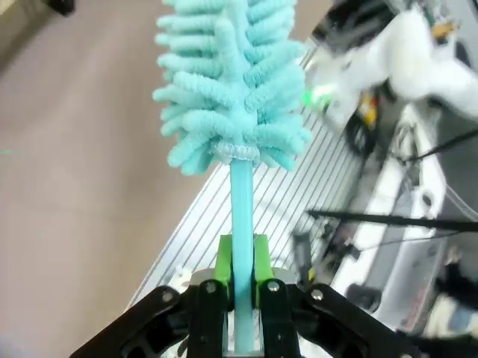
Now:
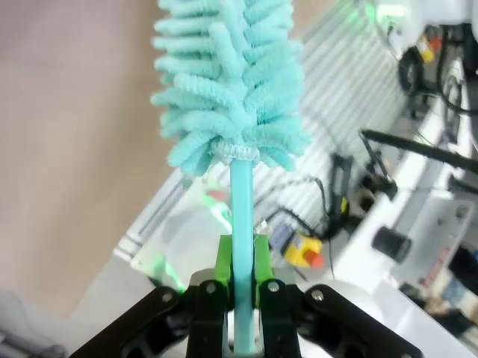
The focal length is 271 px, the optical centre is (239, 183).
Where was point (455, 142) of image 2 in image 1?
[419, 186]
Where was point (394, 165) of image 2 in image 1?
[354, 228]
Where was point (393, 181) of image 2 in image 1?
[353, 243]
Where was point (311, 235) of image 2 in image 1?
hidden
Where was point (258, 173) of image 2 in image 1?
hidden
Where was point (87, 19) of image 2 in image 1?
[71, 177]
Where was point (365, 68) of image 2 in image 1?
[309, 151]
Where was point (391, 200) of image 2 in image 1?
[357, 259]
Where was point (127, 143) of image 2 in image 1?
[112, 258]
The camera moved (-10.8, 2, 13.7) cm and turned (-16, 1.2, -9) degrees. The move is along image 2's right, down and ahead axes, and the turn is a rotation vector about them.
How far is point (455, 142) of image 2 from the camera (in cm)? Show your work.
In image 1: (419, 186)
Lens distortion: too large to triangulate
Estimated depth: about 79.8 cm
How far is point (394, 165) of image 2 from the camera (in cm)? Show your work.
In image 1: (354, 228)
Lens distortion: too large to triangulate
Estimated depth: about 69.7 cm
